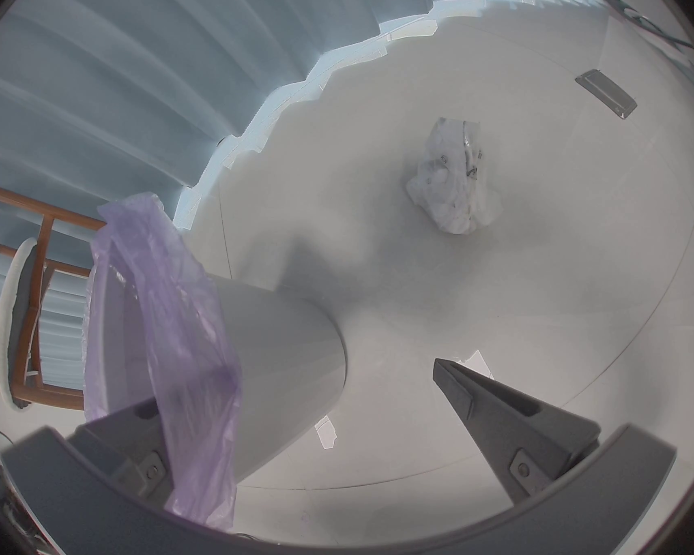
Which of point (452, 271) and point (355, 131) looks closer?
point (452, 271)

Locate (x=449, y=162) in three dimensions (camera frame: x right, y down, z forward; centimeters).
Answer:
(10.2, -11.1, 17.8)

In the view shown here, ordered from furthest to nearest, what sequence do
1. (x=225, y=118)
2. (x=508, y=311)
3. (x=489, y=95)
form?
(x=225, y=118)
(x=489, y=95)
(x=508, y=311)

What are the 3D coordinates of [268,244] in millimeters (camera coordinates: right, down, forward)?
(-136, -57, 346)

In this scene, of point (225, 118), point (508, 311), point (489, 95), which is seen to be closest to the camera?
point (508, 311)

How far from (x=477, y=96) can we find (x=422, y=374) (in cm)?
40.7

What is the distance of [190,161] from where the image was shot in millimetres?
438

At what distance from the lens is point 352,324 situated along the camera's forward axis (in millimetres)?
264

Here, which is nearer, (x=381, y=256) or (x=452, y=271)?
(x=452, y=271)

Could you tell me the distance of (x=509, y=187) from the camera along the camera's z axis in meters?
0.20

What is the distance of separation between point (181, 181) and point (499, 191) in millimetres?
709

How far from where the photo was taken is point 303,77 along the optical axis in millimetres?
378

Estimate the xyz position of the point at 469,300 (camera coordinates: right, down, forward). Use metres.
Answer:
(0.134, 0.026, 0.211)

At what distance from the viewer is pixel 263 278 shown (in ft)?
1.10

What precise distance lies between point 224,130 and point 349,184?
43.4 centimetres

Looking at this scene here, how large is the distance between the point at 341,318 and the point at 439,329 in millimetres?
120

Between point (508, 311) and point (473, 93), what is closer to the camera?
point (508, 311)

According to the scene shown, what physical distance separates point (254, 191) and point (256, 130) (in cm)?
22.2

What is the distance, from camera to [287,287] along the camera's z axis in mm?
314

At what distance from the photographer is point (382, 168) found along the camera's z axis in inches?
11.09

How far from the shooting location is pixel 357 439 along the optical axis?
0.23 meters

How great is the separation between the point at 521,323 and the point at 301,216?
1.088 feet

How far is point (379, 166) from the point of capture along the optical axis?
0.28 meters
